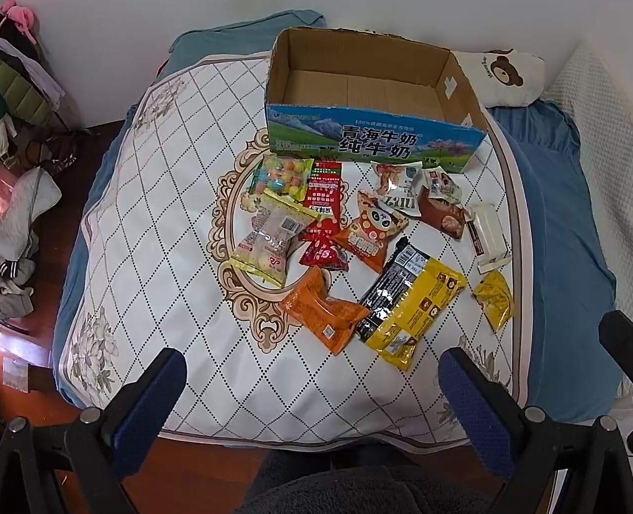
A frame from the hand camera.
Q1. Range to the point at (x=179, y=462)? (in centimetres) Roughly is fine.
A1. 85 cm

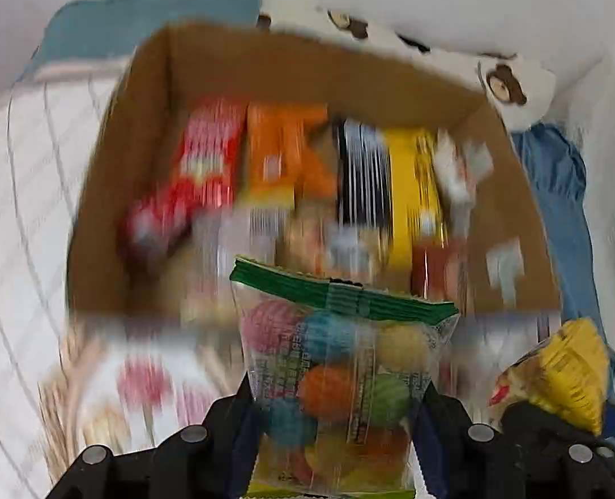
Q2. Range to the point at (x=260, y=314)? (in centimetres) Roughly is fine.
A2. 9 cm

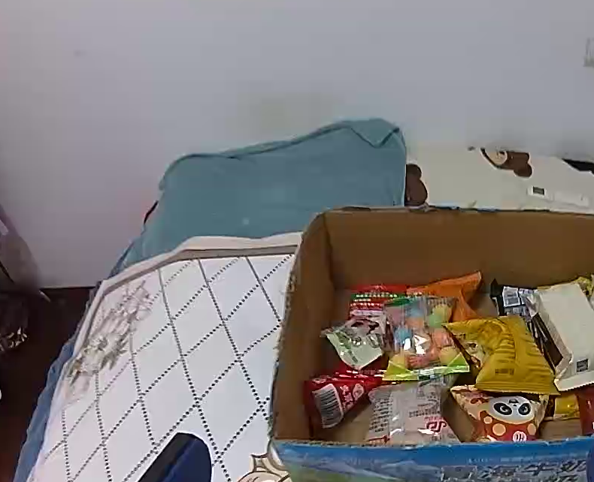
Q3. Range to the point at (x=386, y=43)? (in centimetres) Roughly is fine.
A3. 107 cm

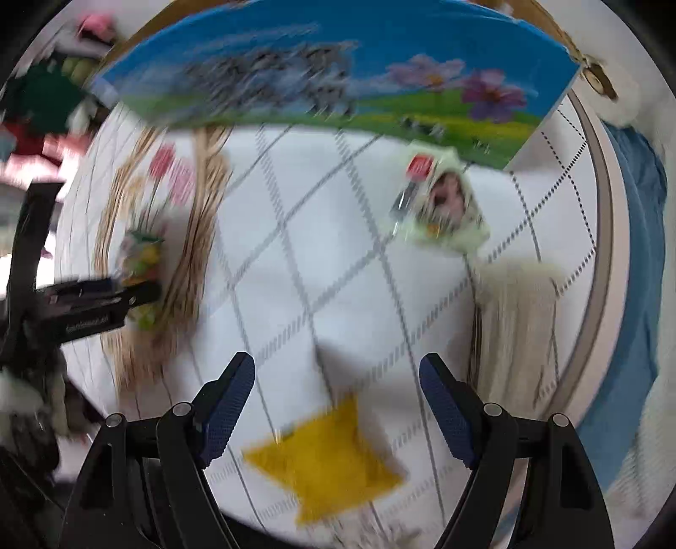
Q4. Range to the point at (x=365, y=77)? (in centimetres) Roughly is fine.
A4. 10 cm

